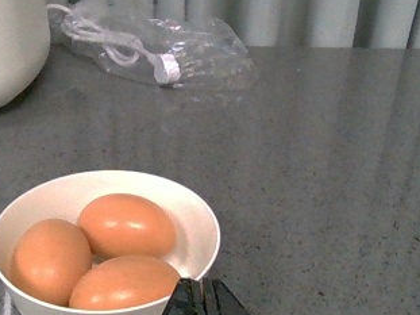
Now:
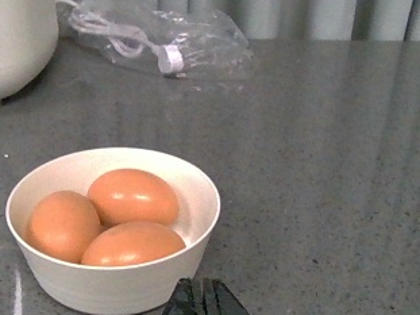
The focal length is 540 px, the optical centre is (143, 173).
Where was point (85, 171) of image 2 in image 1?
[75, 196]
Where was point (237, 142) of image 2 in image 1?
[236, 159]
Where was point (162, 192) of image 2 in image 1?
[158, 220]
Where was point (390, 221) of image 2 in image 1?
[400, 247]
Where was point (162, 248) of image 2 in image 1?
[157, 287]
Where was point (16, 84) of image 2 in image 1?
[6, 96]
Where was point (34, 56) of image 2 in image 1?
[24, 66]
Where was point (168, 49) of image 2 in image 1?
[164, 58]
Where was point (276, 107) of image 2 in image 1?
[276, 120]
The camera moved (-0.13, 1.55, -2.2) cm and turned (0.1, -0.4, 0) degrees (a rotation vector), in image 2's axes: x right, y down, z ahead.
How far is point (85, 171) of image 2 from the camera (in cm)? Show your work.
Match in image 1: (75, 196)
Lens distortion: small
Corrected for the turn = (75, 196) rotated by (-0.1, 0.4, 0) degrees = (79, 197)
Shift in y = 197 − 171 = 26 px
Pixels from centre = 197 − 173 = 24 px
Depth = (focal length × move down − pixels from centre × move ahead) / shift = (540 × 1.55 − 24 × (-2.2)) / 26 = (837 − (-52.8)) / 26 = 889.8 / 26 = 34.2 cm
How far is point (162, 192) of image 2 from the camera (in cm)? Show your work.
Match in image 1: (158, 220)
Lens distortion: small
Corrected for the turn = (158, 220) rotated by (-0.1, 0.4, 0) degrees = (162, 221)
Shift in y = 221 − 192 = 29 px
Pixels from centre = 221 − 173 = 48 px
Depth = (focal length × move down − pixels from centre × move ahead) / shift = (540 × 1.55 − 48 × (-2.2)) / 29 = (837 − (-105.6)) / 29 = 942.6 / 29 = 32.5 cm
